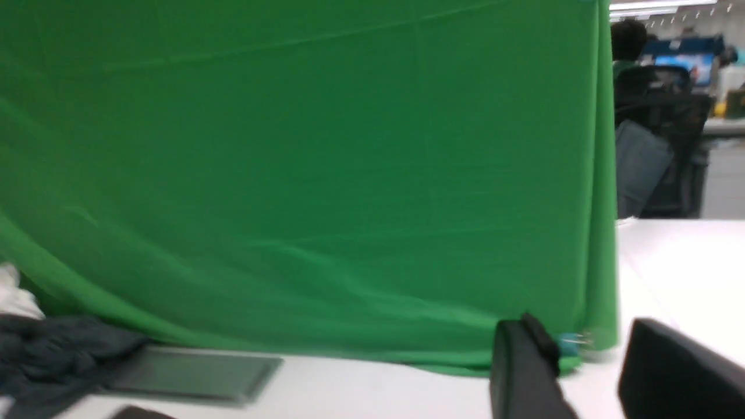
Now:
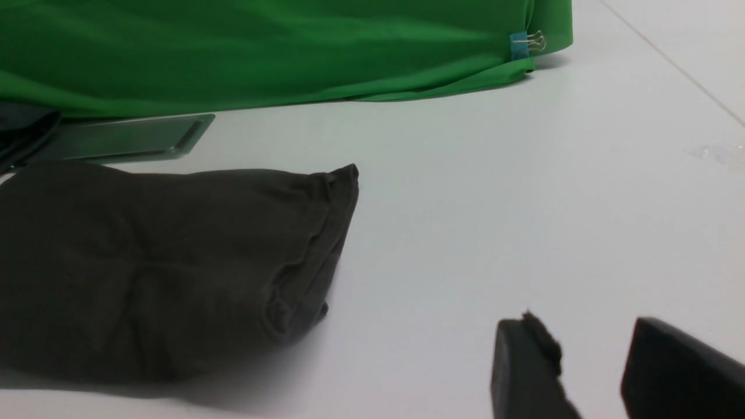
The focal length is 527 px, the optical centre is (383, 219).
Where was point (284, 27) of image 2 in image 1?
[359, 297]
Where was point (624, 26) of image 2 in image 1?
[669, 324]
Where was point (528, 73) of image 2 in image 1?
[577, 367]
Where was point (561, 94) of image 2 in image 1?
[608, 402]
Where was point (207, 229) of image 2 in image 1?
out of view
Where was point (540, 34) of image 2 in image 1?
[589, 335]
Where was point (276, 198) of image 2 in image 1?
out of view
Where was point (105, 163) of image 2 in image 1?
[178, 403]
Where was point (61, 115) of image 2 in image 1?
[150, 337]
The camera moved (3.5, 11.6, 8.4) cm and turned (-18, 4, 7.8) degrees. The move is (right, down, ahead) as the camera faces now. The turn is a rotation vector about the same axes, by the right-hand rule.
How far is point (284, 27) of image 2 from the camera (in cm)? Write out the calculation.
In image 1: (359, 297)
Lens distortion: small
With the camera's turn undone = (359, 297) rotated by (18, -4, -7.8) degrees = (321, 136)
Shift in y = 136 - 27 = 109 px
Pixels from centre = 136 - 219 = -83 px
Depth = (focal length * move down - pixels from centre * move ahead) / shift = (527 * 11.6 - (-83) * 8.4) / 109 = (6113.2 - (-697.2)) / 109 = 6810.4 / 109 = 62.5 cm
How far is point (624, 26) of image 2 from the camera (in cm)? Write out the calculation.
In image 1: (669, 324)
Lens distortion: small
With the camera's turn undone = (669, 324) rotated by (18, -4, -7.8) degrees = (623, 121)
Shift in y = 121 - 26 = 95 px
Pixels from centre = 121 - 219 = -98 px
Depth = (focal length * move down - pixels from centre * move ahead) / shift = (527 * 11.6 - (-98) * 8.4) / 95 = (6113.2 - (-823.2)) / 95 = 6936.4 / 95 = 73.0 cm
